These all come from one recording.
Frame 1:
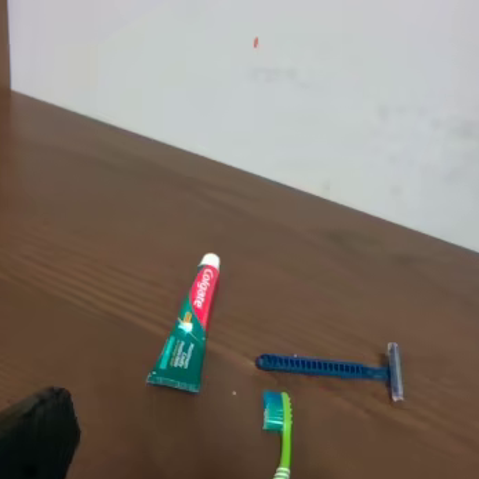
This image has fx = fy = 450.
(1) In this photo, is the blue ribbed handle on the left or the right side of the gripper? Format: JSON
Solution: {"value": "right"}
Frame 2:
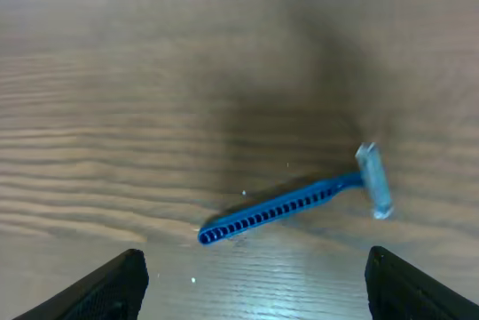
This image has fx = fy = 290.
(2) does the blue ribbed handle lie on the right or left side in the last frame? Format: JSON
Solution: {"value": "right"}
